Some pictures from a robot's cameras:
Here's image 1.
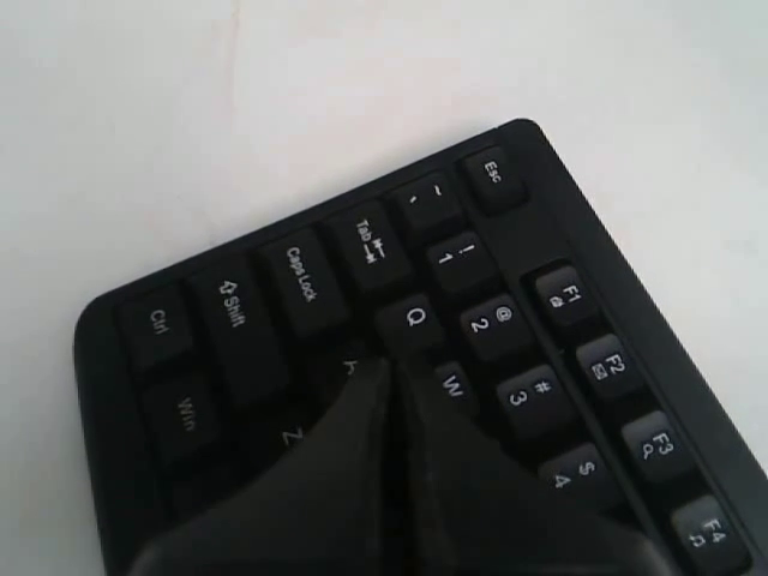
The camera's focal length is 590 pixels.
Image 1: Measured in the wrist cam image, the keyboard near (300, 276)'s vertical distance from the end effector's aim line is 17 mm up.
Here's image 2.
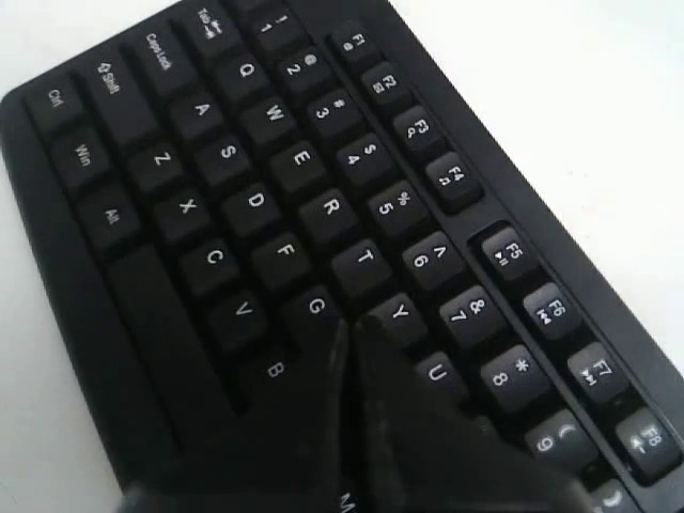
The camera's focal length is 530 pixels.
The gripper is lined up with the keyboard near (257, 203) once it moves 27 mm left and 26 mm up.
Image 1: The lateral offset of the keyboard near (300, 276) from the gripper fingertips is 22 mm left.
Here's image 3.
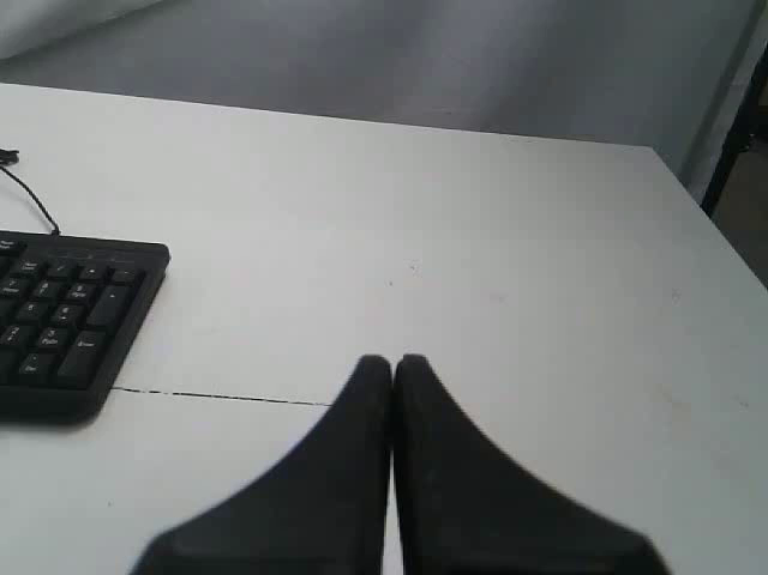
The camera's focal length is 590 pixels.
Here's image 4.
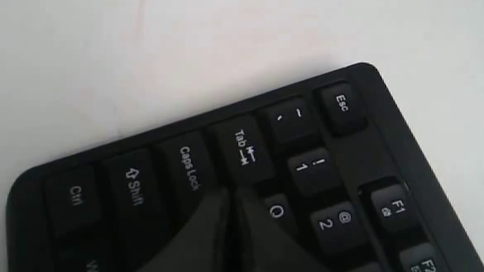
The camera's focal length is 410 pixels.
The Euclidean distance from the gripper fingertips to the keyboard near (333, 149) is 47 mm.
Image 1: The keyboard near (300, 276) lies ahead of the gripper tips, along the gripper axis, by 41 mm.
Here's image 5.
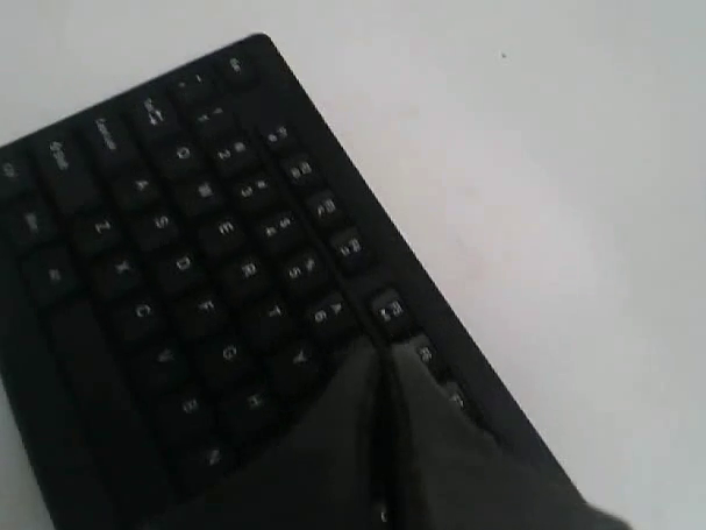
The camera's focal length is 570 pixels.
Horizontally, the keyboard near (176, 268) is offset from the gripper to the left.
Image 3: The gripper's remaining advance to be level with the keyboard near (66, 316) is 208 mm.
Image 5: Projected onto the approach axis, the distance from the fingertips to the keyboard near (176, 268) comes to 90 mm.
